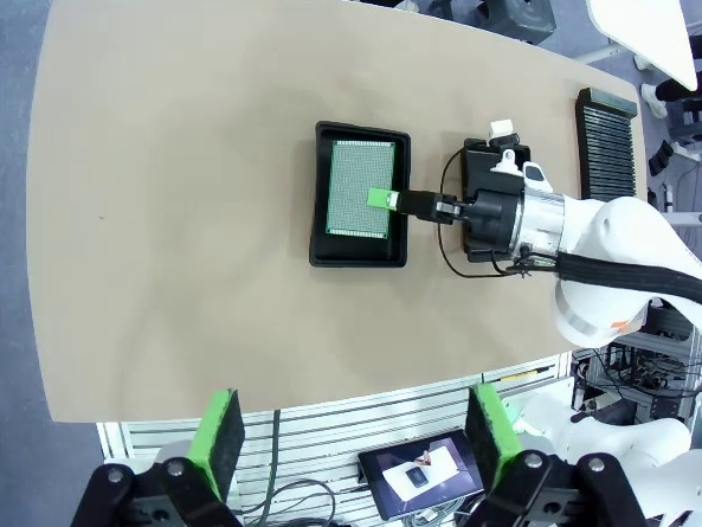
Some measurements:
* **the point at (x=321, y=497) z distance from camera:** 0.757 meters.
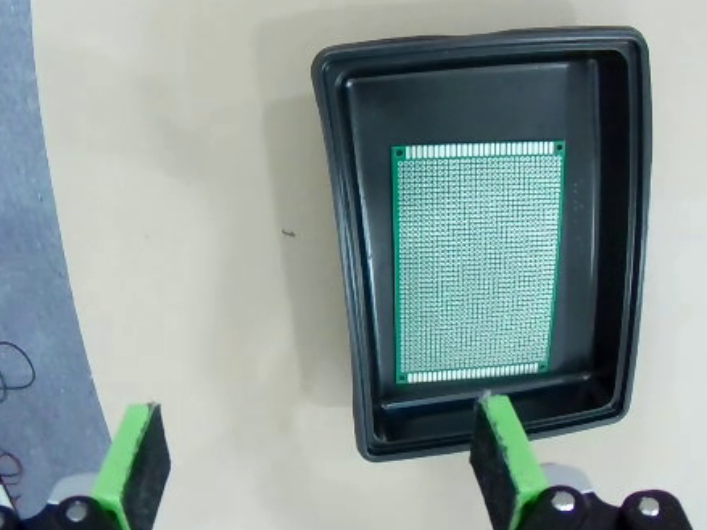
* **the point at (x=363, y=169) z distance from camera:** 0.249 meters.
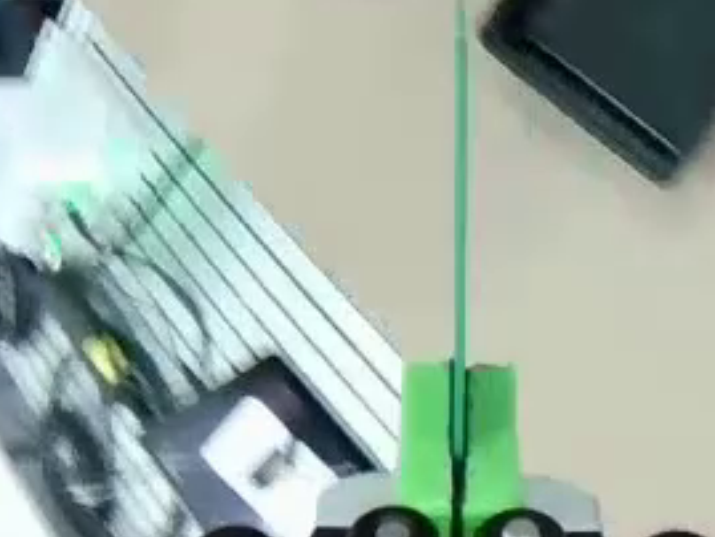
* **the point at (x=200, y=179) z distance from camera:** 0.901 meters.
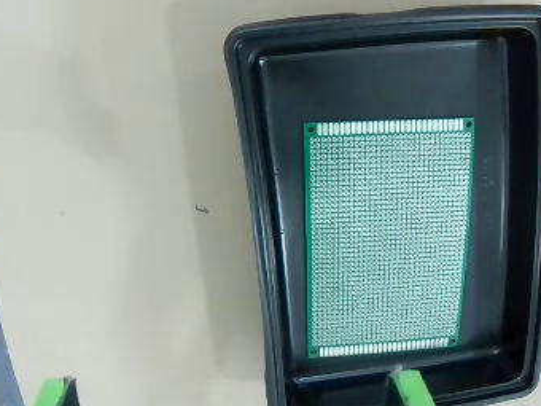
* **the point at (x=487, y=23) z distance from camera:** 0.212 meters.
